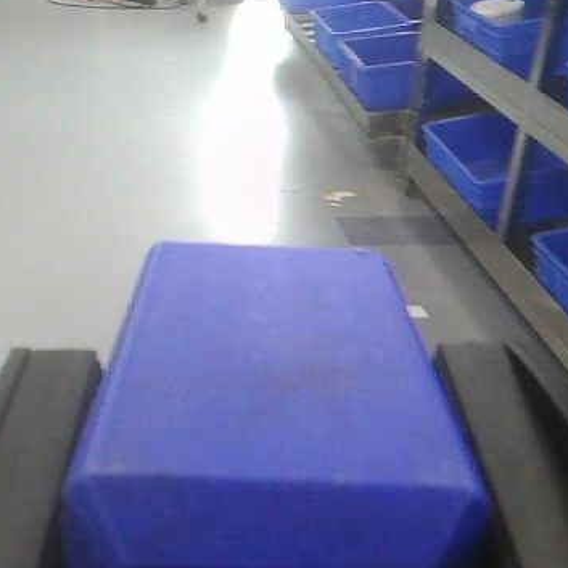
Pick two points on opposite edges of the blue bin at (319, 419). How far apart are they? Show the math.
Real size: about 4.1 cm
Endpoints: (89, 419), (457, 419)
Apparent size = 457 - 89 = 368 px
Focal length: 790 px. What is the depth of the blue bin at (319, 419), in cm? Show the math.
Depth = focal length * real size / apparent size = 790 * 4.1 / 368 = 8.8 cm
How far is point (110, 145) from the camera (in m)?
2.703
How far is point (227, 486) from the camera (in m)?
0.078
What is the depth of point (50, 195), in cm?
232.0
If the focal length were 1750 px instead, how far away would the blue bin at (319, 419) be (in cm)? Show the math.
Depth = focal length * real size / apparent size = 1750 * 4.1 / 368 = 19.5 cm
